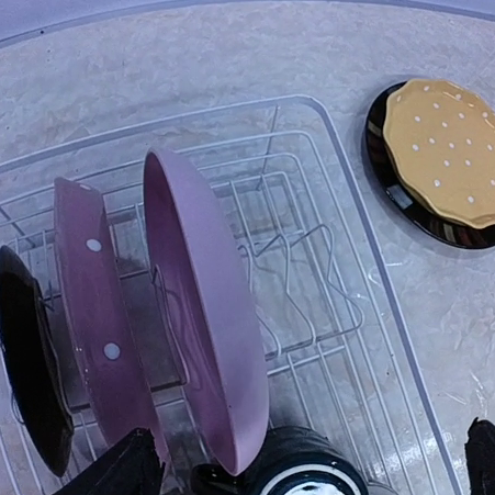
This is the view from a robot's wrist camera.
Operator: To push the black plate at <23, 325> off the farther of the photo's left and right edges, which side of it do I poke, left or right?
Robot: Left.
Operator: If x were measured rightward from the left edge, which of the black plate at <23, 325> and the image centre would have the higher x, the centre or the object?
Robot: The centre.
